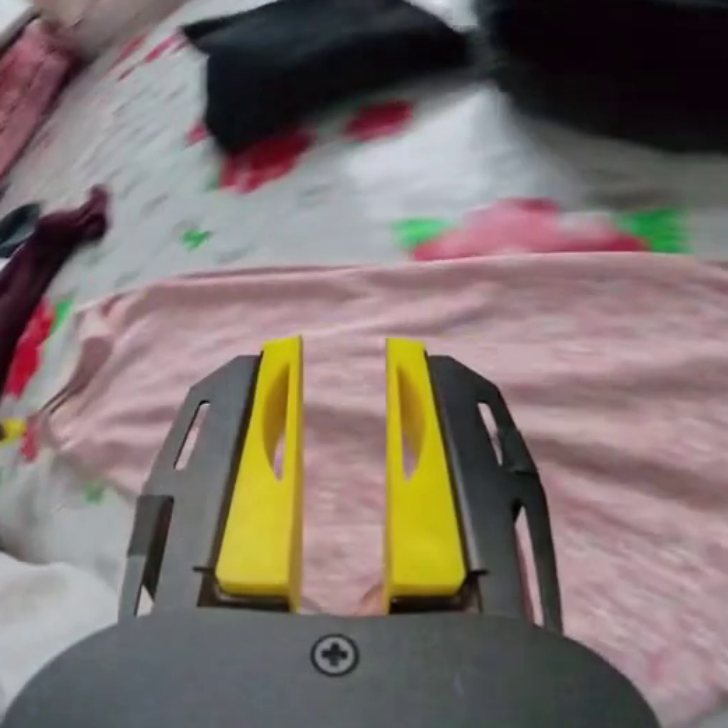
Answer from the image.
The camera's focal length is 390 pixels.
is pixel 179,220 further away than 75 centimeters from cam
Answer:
nope
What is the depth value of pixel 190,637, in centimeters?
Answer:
That's 4.5 centimeters.
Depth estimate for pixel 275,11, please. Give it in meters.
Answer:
About 0.447 meters from the camera.
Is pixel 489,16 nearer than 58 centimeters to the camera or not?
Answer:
yep
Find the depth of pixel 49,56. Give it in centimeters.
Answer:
Close to 112.4 centimeters.
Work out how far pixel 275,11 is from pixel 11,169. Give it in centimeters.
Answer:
It's about 168.1 centimeters.
